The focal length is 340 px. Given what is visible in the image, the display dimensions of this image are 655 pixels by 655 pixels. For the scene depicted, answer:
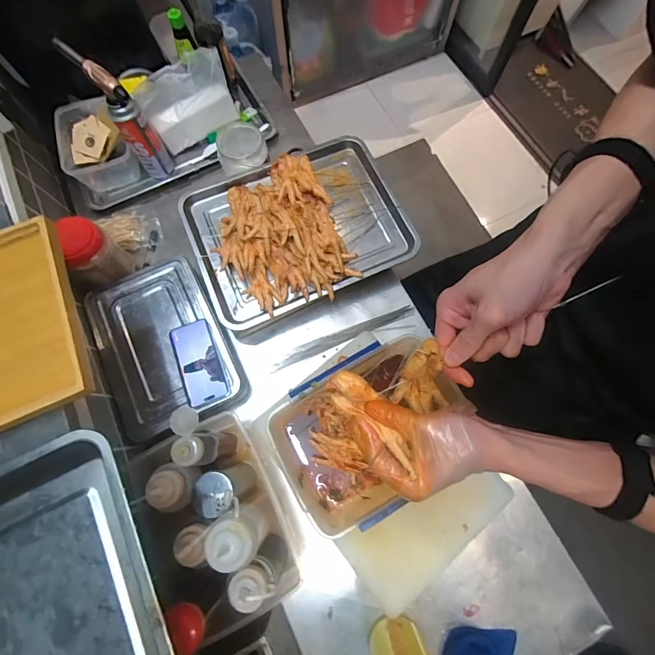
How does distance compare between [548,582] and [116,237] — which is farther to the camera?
[116,237]

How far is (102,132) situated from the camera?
790 mm

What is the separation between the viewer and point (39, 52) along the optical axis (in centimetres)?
84.3

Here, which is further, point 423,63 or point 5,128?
point 423,63

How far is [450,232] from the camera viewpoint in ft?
5.147

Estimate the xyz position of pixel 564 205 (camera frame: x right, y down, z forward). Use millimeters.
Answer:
(209, -108, 305)

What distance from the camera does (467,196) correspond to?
165.5 centimetres

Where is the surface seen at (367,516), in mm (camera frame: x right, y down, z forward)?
(60, 282, 514)

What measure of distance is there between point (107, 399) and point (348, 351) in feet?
1.453

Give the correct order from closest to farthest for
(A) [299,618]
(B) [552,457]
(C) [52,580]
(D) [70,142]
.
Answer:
(B) [552,457], (C) [52,580], (A) [299,618], (D) [70,142]

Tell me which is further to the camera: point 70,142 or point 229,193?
point 70,142

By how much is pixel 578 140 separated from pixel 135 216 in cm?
211.4

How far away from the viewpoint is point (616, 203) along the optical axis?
30.4 cm

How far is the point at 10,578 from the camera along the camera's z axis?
370 millimetres

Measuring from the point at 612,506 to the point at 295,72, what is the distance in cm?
199.3

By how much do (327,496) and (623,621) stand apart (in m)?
1.618

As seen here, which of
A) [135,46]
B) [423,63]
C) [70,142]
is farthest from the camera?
[423,63]

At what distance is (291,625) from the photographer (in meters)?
0.573

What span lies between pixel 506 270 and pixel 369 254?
0.432 meters

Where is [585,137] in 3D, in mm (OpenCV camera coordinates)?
(1319, -969, 1761)

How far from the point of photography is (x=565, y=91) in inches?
72.89

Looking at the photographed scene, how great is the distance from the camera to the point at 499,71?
1.957 meters

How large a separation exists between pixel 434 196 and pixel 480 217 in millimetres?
234
